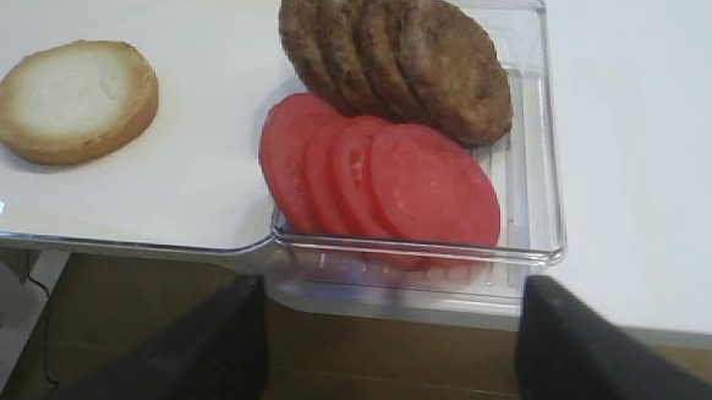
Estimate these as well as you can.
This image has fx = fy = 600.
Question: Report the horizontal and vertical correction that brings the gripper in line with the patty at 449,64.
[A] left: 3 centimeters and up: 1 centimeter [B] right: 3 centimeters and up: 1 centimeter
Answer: [B]

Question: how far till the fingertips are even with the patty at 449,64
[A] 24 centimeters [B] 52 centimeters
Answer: [A]

